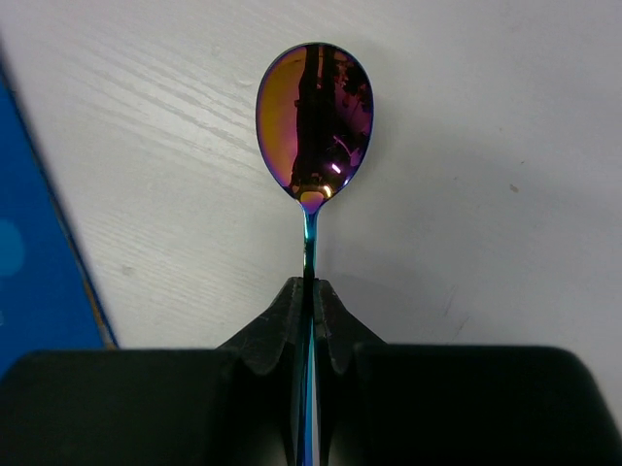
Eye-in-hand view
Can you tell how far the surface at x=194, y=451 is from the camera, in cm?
2.9 cm
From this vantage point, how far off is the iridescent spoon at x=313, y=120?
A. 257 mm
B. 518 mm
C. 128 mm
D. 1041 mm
C
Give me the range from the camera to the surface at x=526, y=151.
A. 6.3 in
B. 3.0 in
A
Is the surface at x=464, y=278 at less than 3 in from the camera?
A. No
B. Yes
A
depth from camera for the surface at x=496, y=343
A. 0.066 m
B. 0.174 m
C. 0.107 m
B
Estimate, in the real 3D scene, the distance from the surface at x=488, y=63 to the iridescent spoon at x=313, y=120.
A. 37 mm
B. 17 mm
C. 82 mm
C
